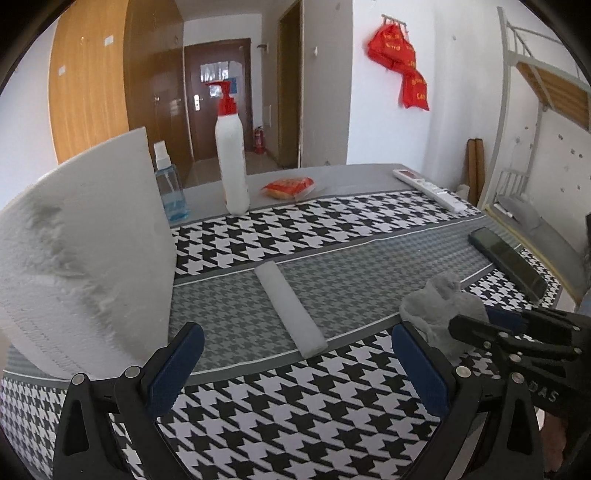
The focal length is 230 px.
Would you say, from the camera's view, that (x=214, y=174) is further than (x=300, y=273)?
Yes

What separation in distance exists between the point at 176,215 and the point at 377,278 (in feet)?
0.946

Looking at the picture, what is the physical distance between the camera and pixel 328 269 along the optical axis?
0.743 feet

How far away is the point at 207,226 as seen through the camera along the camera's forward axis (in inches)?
11.43

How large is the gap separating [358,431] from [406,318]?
94 millimetres

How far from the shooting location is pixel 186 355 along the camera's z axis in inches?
3.30

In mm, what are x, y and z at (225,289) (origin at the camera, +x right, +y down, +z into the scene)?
(-68, 31, 205)

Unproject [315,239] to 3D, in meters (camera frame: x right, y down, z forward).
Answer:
(0.021, -0.020, 0.266)

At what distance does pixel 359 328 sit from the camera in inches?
6.82

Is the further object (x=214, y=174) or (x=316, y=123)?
(x=214, y=174)

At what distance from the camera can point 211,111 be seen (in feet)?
8.901

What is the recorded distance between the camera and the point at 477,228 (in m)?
0.301

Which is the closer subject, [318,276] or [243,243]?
[318,276]

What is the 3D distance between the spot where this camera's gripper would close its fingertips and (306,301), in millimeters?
66

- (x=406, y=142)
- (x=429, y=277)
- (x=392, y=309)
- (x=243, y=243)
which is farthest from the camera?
(x=406, y=142)

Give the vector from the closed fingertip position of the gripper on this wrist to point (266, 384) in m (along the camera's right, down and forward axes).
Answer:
(-0.021, 0.053, 0.008)

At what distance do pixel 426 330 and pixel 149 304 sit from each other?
8.29 inches

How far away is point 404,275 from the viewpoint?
0.219 m

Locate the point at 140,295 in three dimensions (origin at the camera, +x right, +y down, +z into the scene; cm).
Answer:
(-11.0, 2.7, 13.0)

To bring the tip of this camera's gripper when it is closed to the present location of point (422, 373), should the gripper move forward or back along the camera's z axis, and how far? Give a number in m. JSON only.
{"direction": "back", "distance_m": 0.059}

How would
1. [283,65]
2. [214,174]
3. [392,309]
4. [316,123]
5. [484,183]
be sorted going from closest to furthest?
[392,309] < [484,183] < [316,123] < [283,65] < [214,174]

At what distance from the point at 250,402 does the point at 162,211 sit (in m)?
0.197

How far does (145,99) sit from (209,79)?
6.868 ft

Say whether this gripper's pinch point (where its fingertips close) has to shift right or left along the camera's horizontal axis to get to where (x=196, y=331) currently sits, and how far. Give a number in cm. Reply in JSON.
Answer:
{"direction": "left", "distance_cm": 4.7}

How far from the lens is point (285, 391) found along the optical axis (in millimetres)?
134

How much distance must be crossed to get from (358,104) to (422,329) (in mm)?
1297

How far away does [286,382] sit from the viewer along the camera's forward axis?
13.9 centimetres
